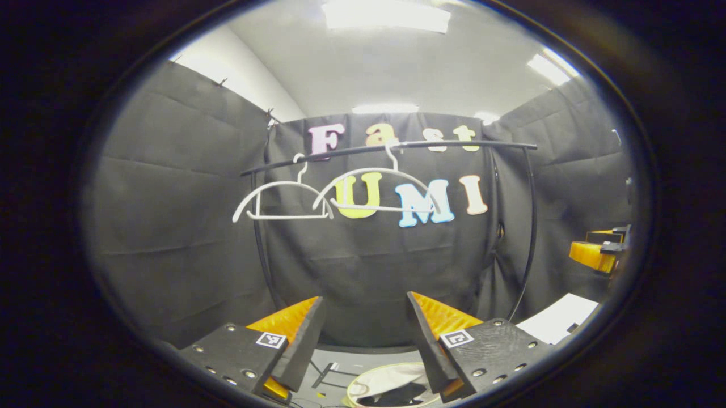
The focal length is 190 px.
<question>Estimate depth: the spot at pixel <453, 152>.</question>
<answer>The depth is 1.191 m.</answer>
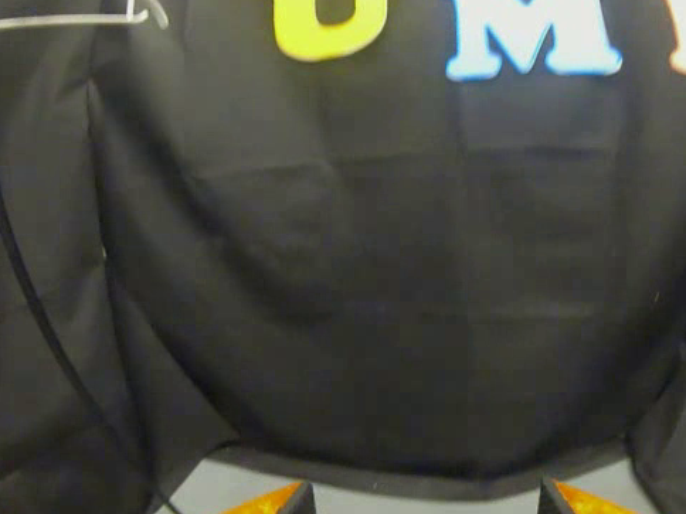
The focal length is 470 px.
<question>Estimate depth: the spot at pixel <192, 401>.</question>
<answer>The depth is 1.201 m.</answer>
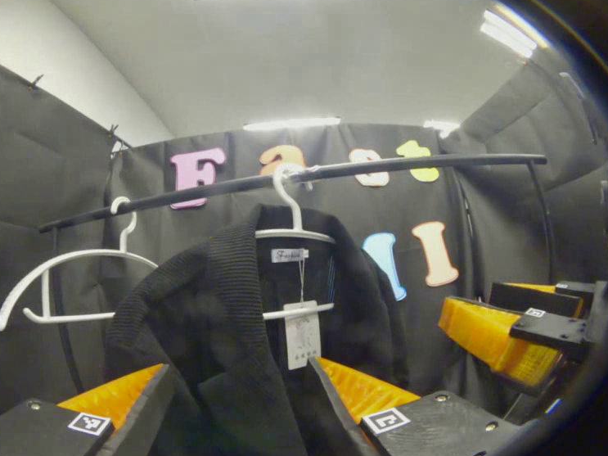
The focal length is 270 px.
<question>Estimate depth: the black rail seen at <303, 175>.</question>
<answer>The depth is 0.342 m.</answer>
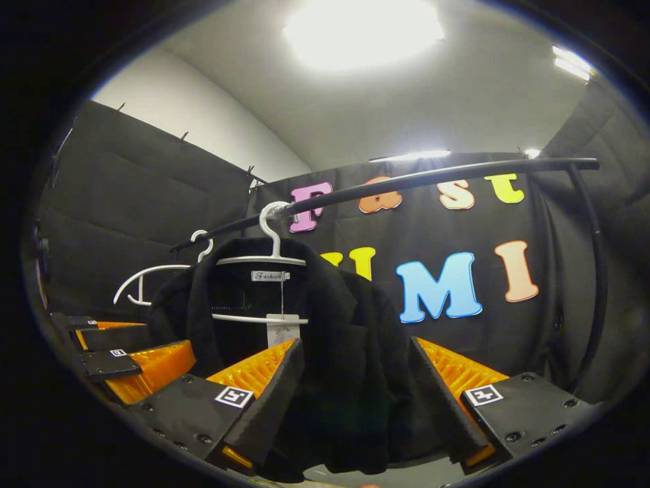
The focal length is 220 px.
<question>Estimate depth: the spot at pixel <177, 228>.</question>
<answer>The depth is 0.865 m.</answer>
